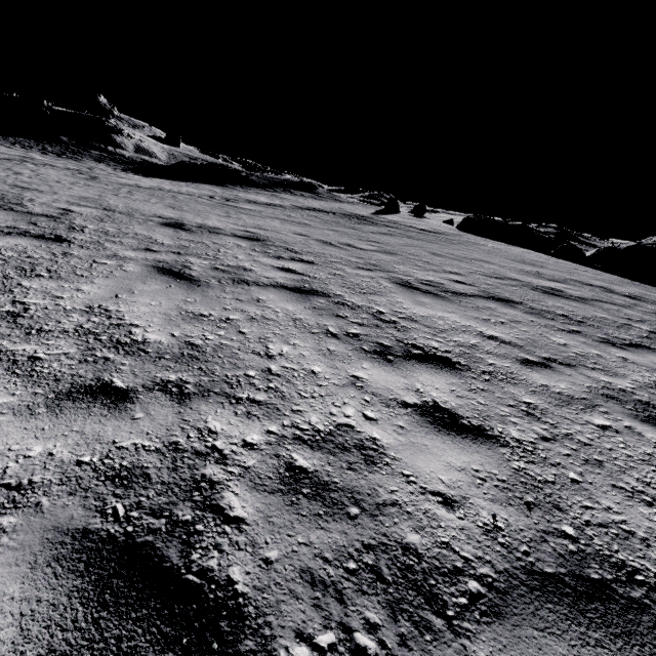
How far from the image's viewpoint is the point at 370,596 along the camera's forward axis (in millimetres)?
1242

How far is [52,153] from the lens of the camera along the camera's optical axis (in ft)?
109

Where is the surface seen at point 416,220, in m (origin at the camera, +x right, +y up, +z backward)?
(6.92, 8.36, -25.61)

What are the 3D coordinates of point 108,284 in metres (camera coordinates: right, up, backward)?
(-2.49, 0.49, -3.71)

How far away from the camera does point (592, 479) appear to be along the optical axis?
2.07 metres

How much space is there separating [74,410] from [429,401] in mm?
2365

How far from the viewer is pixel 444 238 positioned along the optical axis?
1722 centimetres

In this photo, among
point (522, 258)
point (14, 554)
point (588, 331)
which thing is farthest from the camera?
point (522, 258)

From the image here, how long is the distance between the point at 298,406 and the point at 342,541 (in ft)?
3.11

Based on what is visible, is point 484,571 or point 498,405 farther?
point 498,405

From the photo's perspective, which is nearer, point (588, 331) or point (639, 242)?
point (588, 331)

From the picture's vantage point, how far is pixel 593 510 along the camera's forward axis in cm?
183

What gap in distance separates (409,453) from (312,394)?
0.79m

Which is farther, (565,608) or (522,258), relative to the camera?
(522,258)

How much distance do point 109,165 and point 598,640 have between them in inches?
1711

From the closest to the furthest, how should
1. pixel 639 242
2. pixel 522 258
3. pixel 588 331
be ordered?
pixel 588 331
pixel 522 258
pixel 639 242

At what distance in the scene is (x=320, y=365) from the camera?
283 cm

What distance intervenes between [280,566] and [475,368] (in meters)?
2.69

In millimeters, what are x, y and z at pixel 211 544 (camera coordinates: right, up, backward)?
(-466, -869, -1314)

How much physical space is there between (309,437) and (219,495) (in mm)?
614

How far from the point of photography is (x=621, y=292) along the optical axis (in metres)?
10.3

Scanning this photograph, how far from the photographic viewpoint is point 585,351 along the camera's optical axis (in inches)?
176

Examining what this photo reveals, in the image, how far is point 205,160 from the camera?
5812 centimetres
